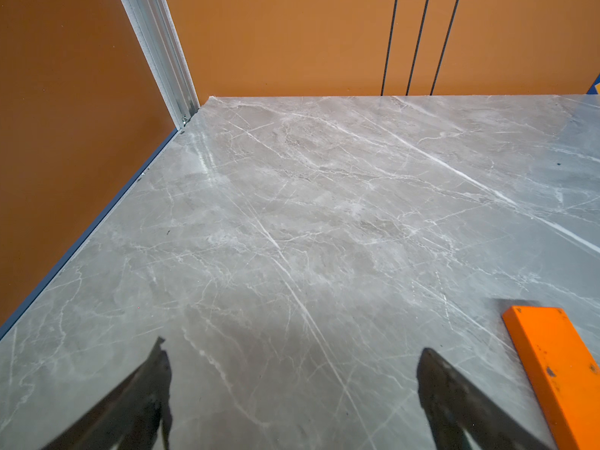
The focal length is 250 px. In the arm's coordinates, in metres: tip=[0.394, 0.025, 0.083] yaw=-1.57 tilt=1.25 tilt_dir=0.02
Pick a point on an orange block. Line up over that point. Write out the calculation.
Orange block: at (587, 417)
Spot straight below the gripper: (303, 406)
Offset right in the picture ≈ 0.134 m
Offset up in the picture ≈ -0.009 m
Picture right, in the arm's axes = (cos(yaw), sin(yaw)) = (cos(-1.57), sin(-1.57)) = (0.001, -1.000)
Picture up, in the arm's axes = (-sin(yaw), cos(yaw)) = (1.000, 0.001)
Move = offset right × picture right + offset up × picture up = 0.134 × (0.001, -1.000) + (-0.009) × (1.000, 0.001) = (-0.009, -0.134) m
Target = tip + move = (0.394, 0.025) + (-0.009, -0.134) = (0.385, -0.109) m
Length of the move = √((-0.009)² + (-0.134)²) = 0.134 m
Lined up already (within 0.02 m)? 0.134 ≥ 0.02, so no
